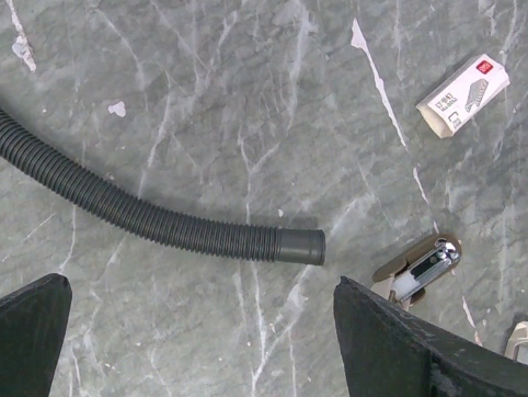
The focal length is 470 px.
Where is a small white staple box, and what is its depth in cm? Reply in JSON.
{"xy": [480, 80], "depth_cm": 31.7}
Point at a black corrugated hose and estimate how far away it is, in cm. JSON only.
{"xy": [241, 241], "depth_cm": 31.5}
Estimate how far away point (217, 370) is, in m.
0.34
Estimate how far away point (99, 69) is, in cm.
33.4
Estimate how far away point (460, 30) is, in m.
0.34
